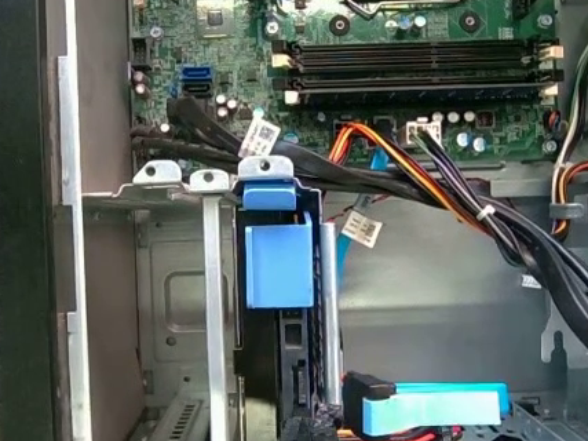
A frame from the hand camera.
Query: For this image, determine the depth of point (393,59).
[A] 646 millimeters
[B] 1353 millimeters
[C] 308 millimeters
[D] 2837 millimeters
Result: C
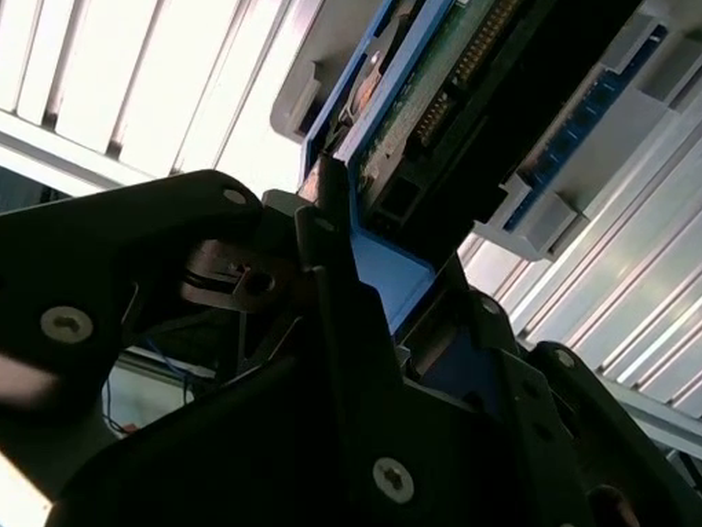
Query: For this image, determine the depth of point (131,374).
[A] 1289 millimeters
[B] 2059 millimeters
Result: A
